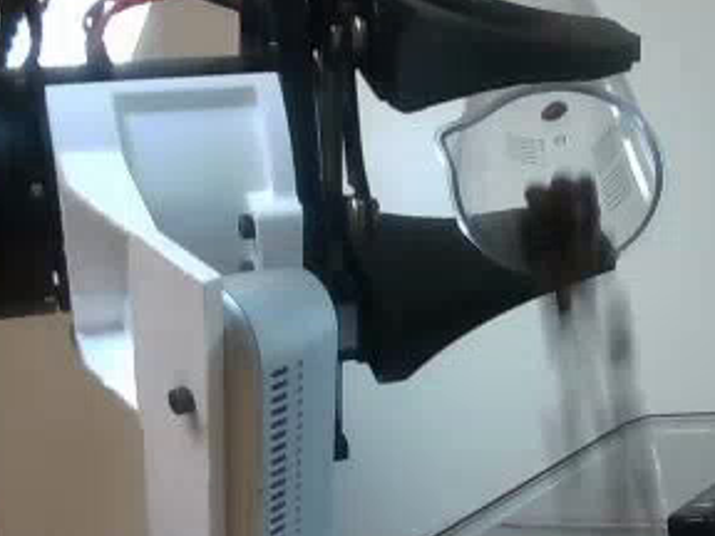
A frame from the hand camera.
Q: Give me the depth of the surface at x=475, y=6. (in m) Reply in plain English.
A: The estimated depth of the surface at x=475, y=6 from the camera is 0.365 m.
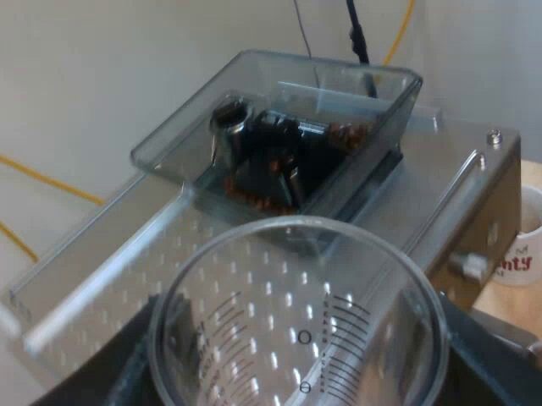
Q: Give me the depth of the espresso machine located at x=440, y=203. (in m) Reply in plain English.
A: The estimated depth of the espresso machine located at x=440, y=203 from the camera is 0.319 m.
